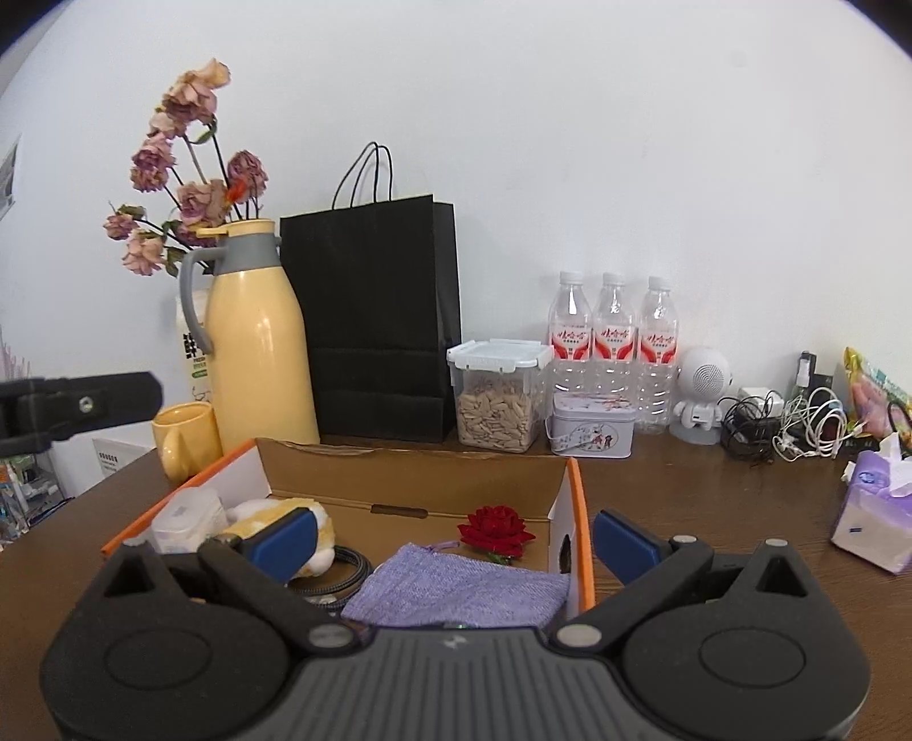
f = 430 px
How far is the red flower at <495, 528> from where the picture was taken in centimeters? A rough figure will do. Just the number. 34
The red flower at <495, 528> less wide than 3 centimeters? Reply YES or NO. NO.
